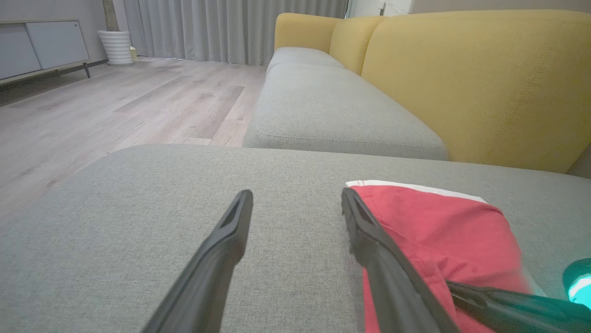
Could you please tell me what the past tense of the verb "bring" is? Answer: The past tense of "bring" is "brought".
How far is the garment near (443,226) away from pixel (51,182)? Answer: Around 48.9 inches.
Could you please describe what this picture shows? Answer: A dark two-fingered gripper reaches over a grey sofa seat with red fabric on it, in a room with a wooden-look floor and curtains at the back.
closest to cam between pixel (533,308) and pixel (51,182)? Answer: Pixel (533,308).
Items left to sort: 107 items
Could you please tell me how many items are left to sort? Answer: There are 107 items left to sort.
Work out which of pixel (278,105) and pixel (63,280) is closer to the camera. Answer: Pixel (63,280).
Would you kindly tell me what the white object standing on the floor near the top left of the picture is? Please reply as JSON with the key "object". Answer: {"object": "plant pot"}
What is the depth value of the garment near (443,226)? Answer: Around 7.8 inches.
